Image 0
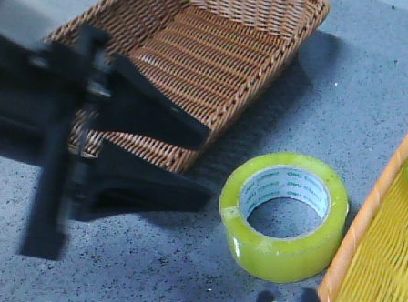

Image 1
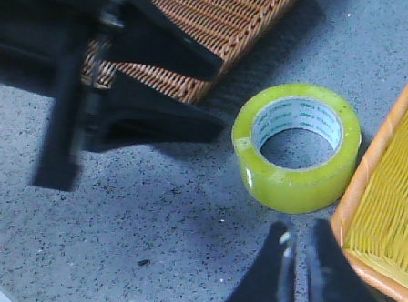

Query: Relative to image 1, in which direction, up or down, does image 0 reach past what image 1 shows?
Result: up
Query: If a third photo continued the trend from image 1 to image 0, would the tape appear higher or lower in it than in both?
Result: lower
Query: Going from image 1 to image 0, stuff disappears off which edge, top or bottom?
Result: bottom
